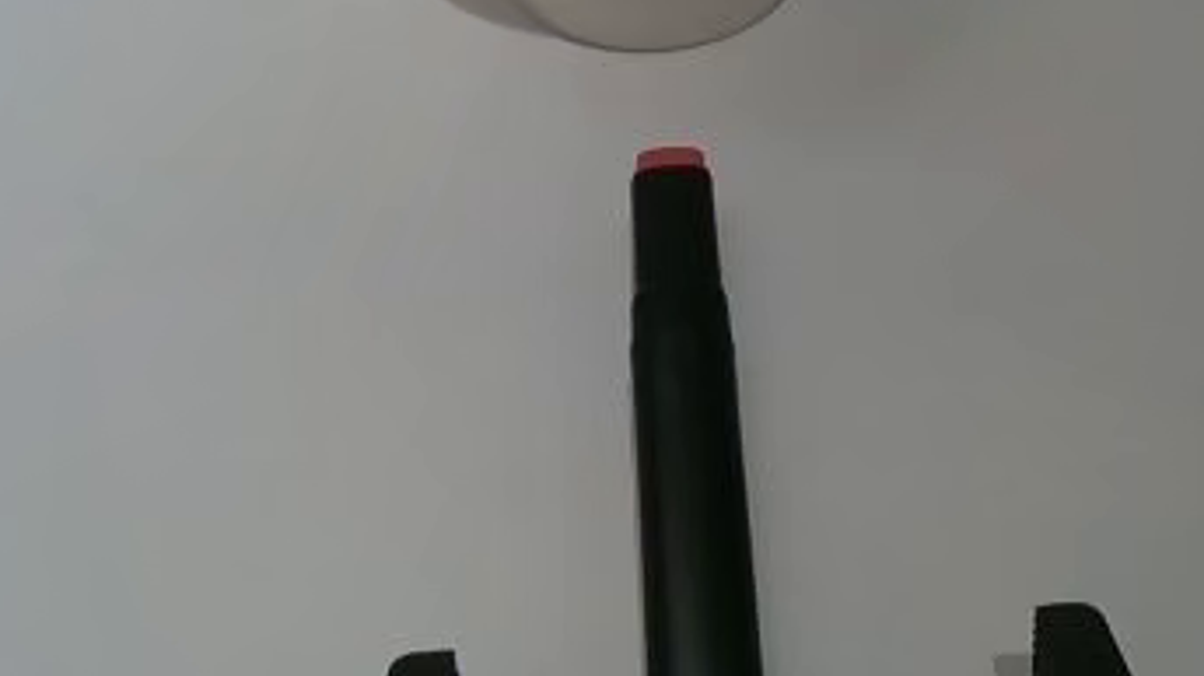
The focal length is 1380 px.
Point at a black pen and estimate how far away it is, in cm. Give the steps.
Pixel: (701, 558)
Endpoints: (642, 561), (750, 557)
Size in pixels = √((750 - 642)² + (561 - 557)²) = 108 px
True size ≈ 1.5 cm
Distance = focal length · true size / size in pixels = 1380 · 1.5 / 108 = 19.2 cm
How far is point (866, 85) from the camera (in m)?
0.257
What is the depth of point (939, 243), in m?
0.237
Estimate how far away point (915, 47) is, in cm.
26.4
